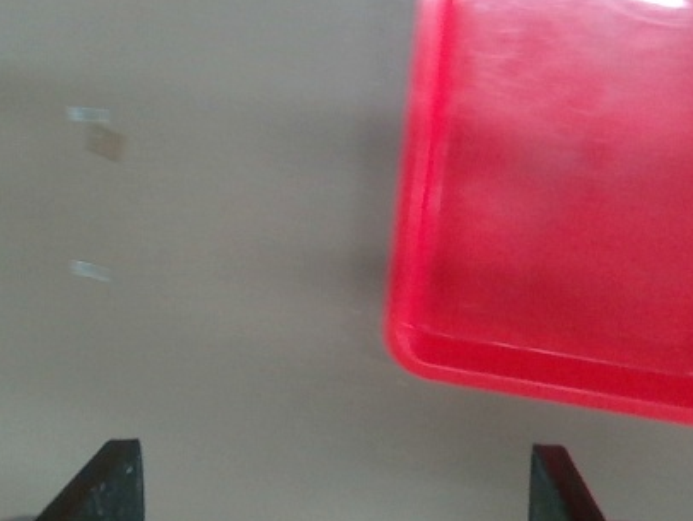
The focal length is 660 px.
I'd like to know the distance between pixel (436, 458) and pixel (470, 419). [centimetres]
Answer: 4.8 cm
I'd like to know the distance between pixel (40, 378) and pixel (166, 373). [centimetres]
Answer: 12.7 cm
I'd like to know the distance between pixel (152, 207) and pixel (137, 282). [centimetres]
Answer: 6.9 cm
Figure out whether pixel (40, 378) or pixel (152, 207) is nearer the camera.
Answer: Pixel (152, 207)
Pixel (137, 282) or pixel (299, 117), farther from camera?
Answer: Pixel (137, 282)
